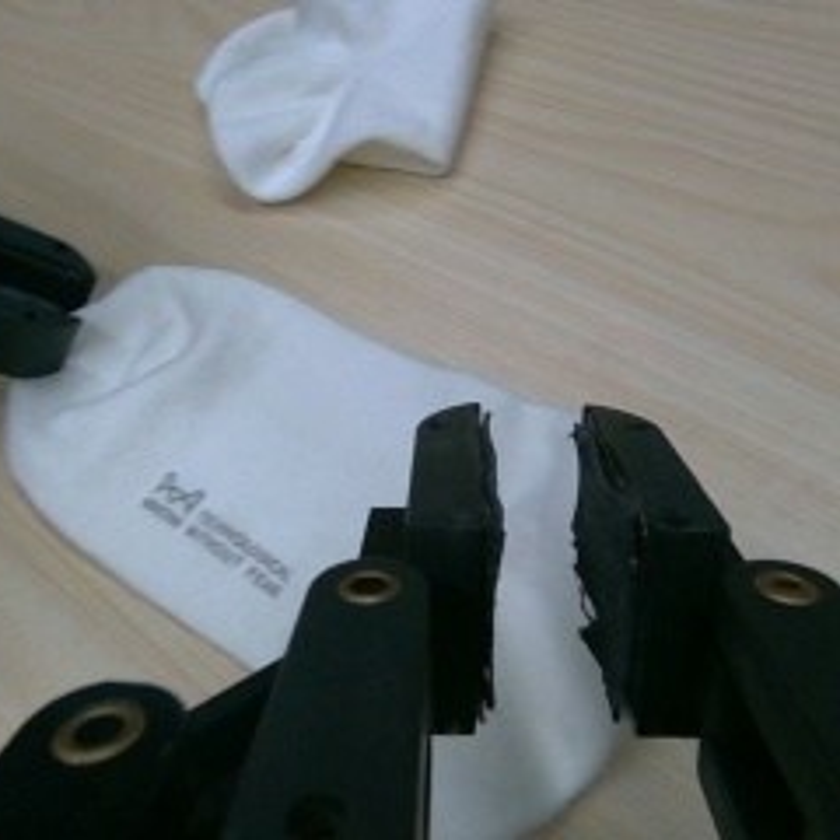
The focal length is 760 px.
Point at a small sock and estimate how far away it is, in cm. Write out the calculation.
Position in the image: (337, 78)
Edges: (204, 101), (470, 101)
Apparent span = 470 − 204 = 266 px
Physical span ≈ 8.4 cm
Distance from the camera = focal length × physical span / apparent span = 760 × 8.4 / 266 = 24.0 cm
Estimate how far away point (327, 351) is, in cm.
19.7
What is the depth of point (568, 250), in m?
0.206
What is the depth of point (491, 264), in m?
0.207
